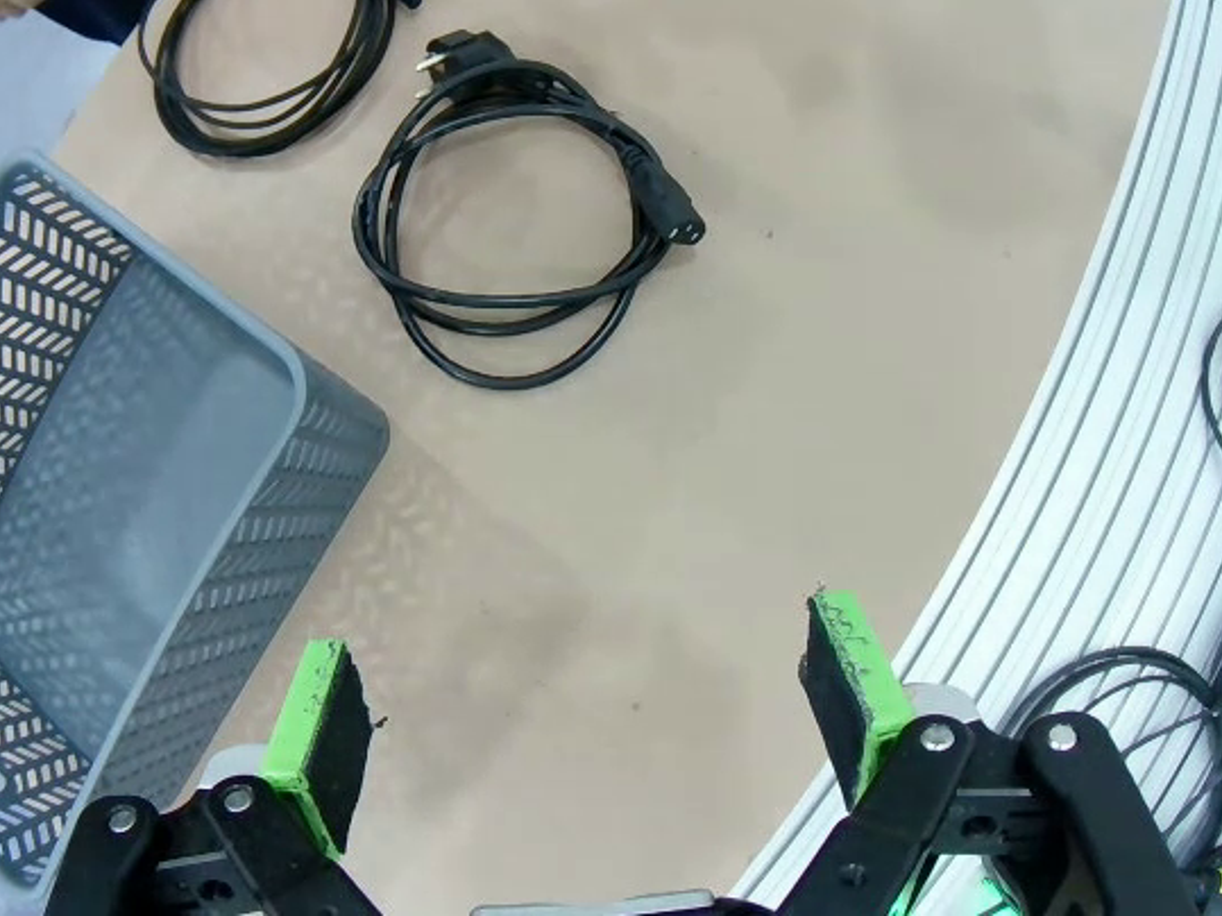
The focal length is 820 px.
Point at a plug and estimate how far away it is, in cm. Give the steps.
Pixel: (663, 200)
Endpoints: (633, 163), (695, 241)
Size in pixels = sqrt((695 - 633)^2 + (241 - 163)^2) = 100 px
Real size: about 4.8 cm
Depth = focal length * real size / size in pixels = 820 * 4.8 / 100 = 39.4 cm
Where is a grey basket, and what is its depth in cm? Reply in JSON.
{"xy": [109, 479], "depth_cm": 42.3}
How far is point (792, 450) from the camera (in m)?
0.391
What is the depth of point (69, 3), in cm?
77.0
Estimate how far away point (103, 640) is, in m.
0.411
